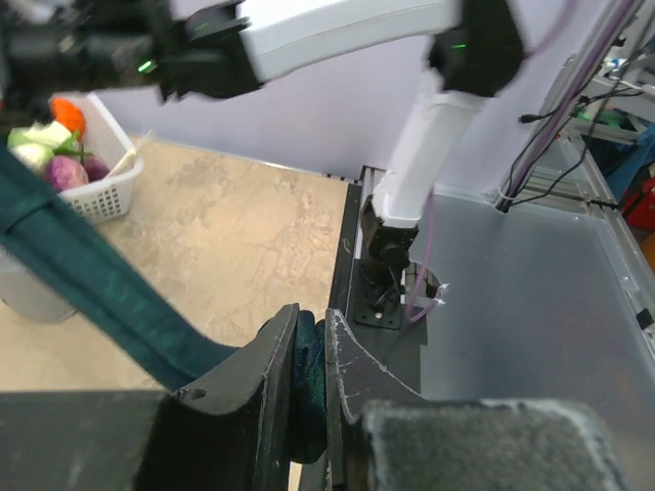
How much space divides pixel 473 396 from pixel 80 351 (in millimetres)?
521

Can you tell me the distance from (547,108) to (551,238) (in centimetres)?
26.1

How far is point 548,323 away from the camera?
65.6 centimetres

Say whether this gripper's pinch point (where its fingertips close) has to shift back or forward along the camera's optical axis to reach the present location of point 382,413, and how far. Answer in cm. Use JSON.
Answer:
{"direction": "back", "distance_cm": 11.5}

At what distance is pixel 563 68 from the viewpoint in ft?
2.15

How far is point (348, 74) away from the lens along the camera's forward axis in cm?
72.1

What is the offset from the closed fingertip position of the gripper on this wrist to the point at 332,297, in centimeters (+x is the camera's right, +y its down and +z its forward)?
(0.5, 5.1, 48.0)

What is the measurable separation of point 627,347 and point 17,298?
89.2 centimetres

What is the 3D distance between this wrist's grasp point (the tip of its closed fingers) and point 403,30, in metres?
0.31

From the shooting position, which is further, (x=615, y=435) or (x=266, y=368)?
(x=615, y=435)

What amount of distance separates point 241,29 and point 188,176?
0.48 m

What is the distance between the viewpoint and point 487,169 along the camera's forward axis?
0.82 meters

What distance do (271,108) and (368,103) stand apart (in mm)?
192

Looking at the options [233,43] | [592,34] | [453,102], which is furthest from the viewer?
[592,34]

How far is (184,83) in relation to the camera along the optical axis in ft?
1.10

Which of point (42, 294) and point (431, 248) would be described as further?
point (431, 248)

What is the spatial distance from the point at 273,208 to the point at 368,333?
300mm

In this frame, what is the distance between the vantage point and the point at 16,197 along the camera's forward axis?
0.33 metres

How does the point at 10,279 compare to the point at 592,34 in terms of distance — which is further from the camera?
the point at 592,34

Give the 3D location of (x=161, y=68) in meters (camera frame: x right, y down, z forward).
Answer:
(-0.145, -0.151, 0.331)

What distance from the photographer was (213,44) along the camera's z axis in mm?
324

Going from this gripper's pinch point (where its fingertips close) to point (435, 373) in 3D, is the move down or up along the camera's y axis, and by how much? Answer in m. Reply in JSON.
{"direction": "down", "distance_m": 0.152}

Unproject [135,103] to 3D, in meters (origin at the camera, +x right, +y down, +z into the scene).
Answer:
(-0.411, -0.301, 0.819)

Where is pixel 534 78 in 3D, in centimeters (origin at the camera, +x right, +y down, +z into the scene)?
(34.4, -29.2, 67.7)

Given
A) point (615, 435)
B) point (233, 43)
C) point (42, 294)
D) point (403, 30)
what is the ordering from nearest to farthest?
point (233, 43) → point (403, 30) → point (42, 294) → point (615, 435)

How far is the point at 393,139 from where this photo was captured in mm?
806

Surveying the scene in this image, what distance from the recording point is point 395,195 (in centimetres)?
49.9
